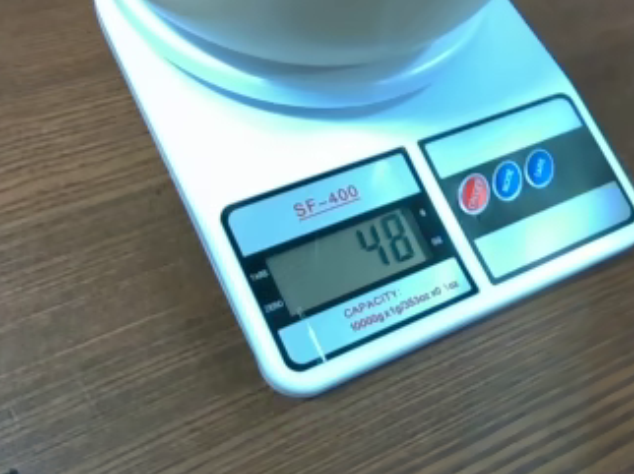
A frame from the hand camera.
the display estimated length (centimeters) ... 5.1
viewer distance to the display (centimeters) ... 20.2
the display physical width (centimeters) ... 2.0
